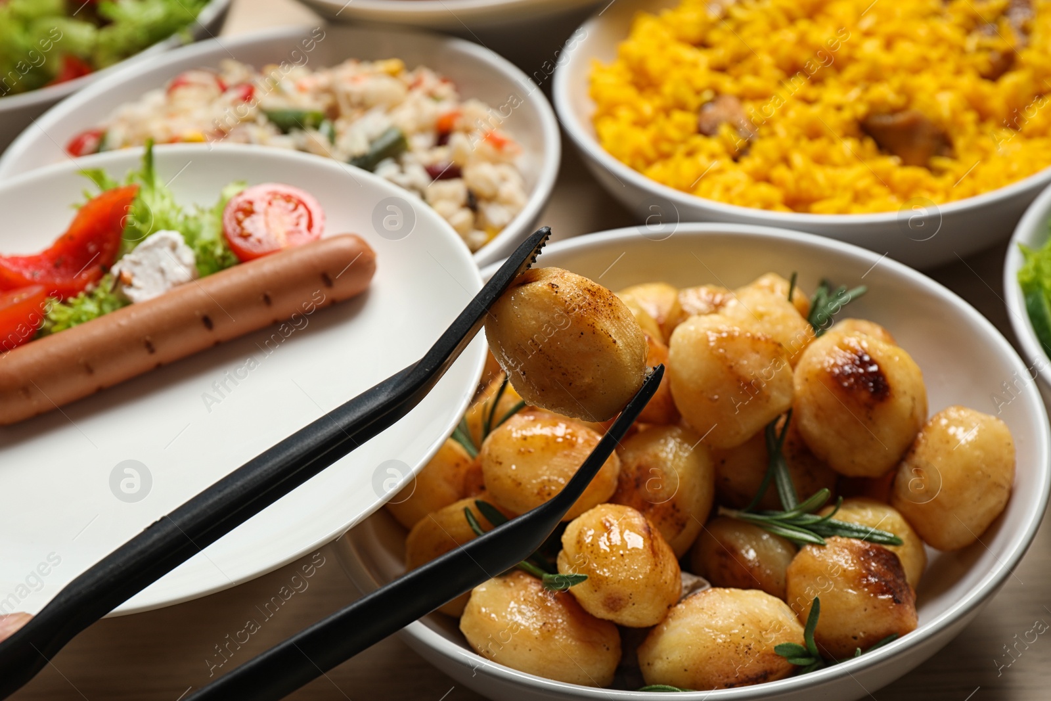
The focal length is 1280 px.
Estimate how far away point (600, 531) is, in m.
0.351
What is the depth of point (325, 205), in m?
0.453
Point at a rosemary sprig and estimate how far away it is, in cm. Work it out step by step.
Location: (795, 510)
Edges: (763, 476), (900, 543)
Size in the image = √((900 - 763)² + (543 - 476)²) = 153 px
Physical size ≈ 4.4 cm
Distance from the camera = focal length · physical size / size in the image = 1280 · 4.4 / 153 = 36.8 cm
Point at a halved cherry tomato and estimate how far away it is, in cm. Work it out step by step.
Location: (271, 220)
Edges: (223, 229), (323, 210)
Size in the image = √((323 - 223)² + (229 - 210)²) = 102 px
Physical size ≈ 3.5 cm
Distance from the camera = focal length · physical size / size in the image = 1280 · 3.5 / 102 = 43.9 cm
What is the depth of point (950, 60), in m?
0.540
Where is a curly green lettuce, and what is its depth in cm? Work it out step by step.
Location: (141, 228)
Edges: (40, 331), (242, 182)
Size in the image = √((242 - 40)² + (331 - 182)²) = 251 px
Physical size ≈ 8.6 cm
Distance from the camera = focal length · physical size / size in the image = 1280 · 8.6 / 251 = 43.9 cm
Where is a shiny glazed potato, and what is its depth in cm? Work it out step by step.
Location: (721, 640)
Edges: (639, 657), (801, 625)
Size in the image = √((801 - 639)² + (657 - 625)²) = 165 px
Physical size ≈ 4.5 cm
Distance from the camera = focal length · physical size / size in the image = 1280 · 4.5 / 165 = 34.9 cm
